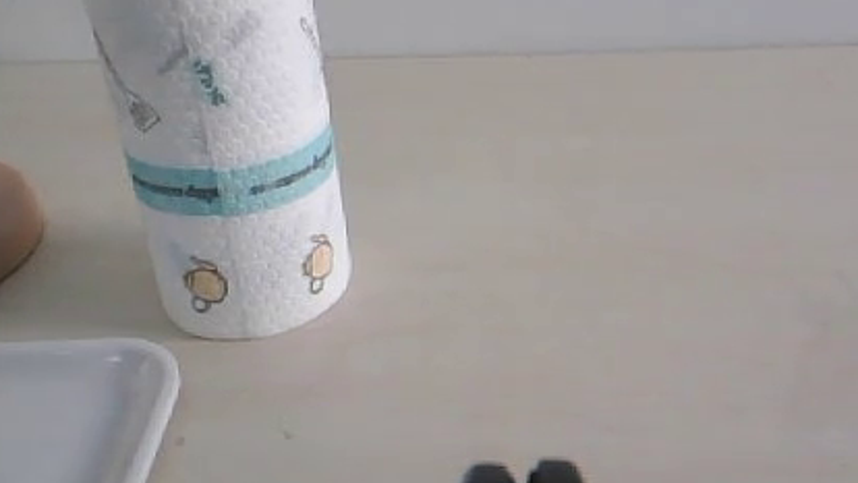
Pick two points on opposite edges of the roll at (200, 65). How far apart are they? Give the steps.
True span ~ 7.8 cm
Edge pixels: (105, 80), (321, 48)
Span in the image = sqrt((321 - 105)**2 + (80 - 48)**2) = 218 px
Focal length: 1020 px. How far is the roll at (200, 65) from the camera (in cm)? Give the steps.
Depth = focal length * true span / span in the image = 1020 * 7.8 / 218 = 36.5 cm
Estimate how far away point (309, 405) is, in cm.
39.6
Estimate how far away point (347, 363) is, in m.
0.415
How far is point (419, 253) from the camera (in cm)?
47.9
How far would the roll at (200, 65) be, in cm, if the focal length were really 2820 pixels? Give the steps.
Depth = focal length * true span / span in the image = 2820 * 7.8 / 218 = 100.9 cm
